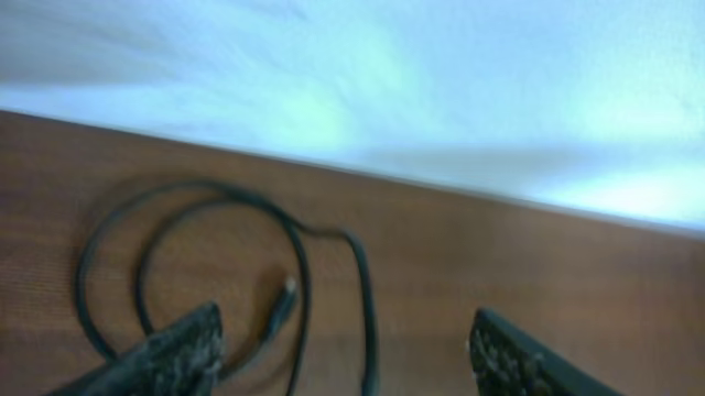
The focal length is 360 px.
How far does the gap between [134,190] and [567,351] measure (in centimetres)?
46.1

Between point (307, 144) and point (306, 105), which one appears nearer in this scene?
point (306, 105)

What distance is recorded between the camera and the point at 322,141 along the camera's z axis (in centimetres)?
29.8

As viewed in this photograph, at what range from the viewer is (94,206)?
0.849 ft

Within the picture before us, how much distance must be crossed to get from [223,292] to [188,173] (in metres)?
0.10

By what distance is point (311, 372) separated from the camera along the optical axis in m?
0.29

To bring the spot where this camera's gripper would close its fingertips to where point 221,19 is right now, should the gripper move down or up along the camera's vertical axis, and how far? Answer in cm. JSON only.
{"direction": "up", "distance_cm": 12.2}

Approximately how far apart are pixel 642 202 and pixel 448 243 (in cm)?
28.1

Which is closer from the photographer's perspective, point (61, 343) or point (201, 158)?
point (61, 343)

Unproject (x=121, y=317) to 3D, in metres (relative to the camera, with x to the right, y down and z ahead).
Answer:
(-0.162, 0.083, 0.248)

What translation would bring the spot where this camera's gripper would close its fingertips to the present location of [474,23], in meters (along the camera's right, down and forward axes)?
(0.060, -0.119, 0.078)

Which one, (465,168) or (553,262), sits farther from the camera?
(553,262)

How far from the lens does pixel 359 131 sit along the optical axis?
0.28 metres

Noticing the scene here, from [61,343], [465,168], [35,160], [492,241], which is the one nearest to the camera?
[61,343]

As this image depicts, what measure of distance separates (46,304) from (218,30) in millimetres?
213

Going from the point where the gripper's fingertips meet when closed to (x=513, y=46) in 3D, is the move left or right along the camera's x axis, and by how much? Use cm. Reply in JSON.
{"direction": "right", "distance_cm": 8.6}

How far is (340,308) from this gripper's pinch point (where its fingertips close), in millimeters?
224

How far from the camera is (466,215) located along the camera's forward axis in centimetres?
39.1

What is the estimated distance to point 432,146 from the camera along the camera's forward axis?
30.5 cm

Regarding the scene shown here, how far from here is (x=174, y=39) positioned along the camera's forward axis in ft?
0.61

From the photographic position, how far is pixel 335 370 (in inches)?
11.60

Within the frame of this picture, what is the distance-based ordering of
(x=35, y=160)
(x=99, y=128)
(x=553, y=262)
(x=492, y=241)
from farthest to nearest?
(x=553, y=262) > (x=492, y=241) > (x=99, y=128) > (x=35, y=160)

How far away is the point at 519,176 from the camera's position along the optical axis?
1.201 ft

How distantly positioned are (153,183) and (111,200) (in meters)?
0.03

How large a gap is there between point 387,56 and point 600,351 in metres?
0.43

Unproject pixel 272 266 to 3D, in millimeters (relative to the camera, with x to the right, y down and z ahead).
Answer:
(-67, 56, 297)

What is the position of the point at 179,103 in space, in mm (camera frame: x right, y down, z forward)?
(-121, -66, 246)
